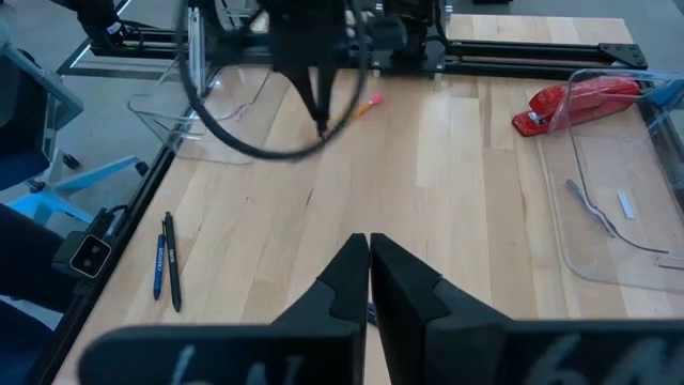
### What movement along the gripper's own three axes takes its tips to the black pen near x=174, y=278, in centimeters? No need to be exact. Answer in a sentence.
The move is 22 cm to the left, 20 cm down and 27 cm forward.

